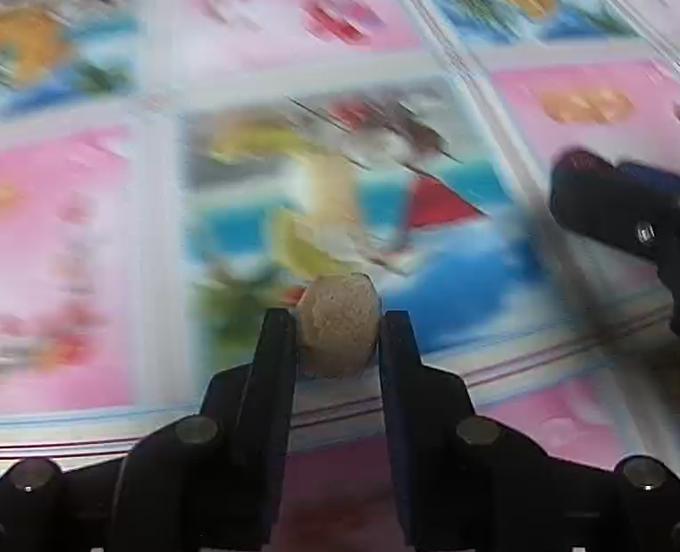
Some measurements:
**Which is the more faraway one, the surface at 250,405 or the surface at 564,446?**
the surface at 564,446

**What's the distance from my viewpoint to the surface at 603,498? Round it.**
7 centimetres

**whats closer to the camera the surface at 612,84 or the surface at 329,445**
the surface at 329,445

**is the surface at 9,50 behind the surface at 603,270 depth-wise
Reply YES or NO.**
YES

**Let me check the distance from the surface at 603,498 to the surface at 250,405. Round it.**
6 centimetres

